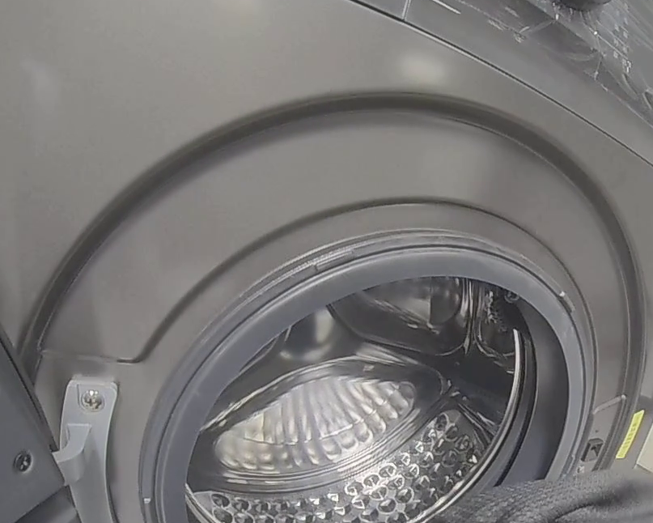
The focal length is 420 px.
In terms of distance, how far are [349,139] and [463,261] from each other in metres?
0.091

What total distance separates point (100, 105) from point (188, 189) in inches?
1.97

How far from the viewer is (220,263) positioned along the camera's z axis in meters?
0.200

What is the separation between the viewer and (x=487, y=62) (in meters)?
0.199

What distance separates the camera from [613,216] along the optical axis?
251 millimetres

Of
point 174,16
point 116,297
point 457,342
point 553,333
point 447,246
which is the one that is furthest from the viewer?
point 457,342

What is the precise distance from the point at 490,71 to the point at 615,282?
0.195 meters

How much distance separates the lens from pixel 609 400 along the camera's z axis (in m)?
0.308

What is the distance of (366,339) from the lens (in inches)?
21.95

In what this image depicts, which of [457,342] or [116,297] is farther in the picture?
[457,342]

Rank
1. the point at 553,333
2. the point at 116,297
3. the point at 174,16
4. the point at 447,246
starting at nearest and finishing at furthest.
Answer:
the point at 174,16 → the point at 116,297 → the point at 447,246 → the point at 553,333

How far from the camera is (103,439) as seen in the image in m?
0.196

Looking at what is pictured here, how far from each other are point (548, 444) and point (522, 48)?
0.316 meters

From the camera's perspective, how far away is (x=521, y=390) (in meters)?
0.352

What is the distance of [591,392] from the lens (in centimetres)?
29.5

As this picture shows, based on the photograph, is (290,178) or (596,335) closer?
(290,178)

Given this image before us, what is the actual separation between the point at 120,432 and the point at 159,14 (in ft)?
0.609

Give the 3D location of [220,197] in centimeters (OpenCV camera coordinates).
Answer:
(-4.8, -2.9, 19.4)

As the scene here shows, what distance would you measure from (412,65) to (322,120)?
5.0 cm

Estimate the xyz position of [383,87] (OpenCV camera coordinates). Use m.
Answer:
(0.023, -0.082, 0.191)

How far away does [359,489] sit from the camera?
448mm

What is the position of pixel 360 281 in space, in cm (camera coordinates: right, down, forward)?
(1.7, 1.0, 21.4)

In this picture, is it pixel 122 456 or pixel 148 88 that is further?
pixel 122 456
